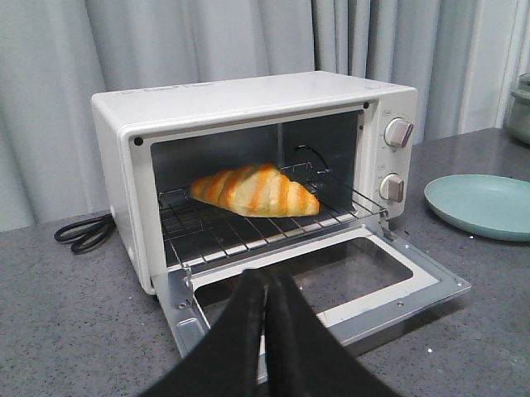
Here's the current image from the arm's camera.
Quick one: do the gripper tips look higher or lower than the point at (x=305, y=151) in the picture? lower
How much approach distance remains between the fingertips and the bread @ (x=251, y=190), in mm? ~320 millimetres
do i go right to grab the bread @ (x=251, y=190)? no
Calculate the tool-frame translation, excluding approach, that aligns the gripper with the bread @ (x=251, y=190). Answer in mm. left 11 millimetres, down 94 millimetres
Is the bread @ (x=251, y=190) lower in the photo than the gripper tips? no
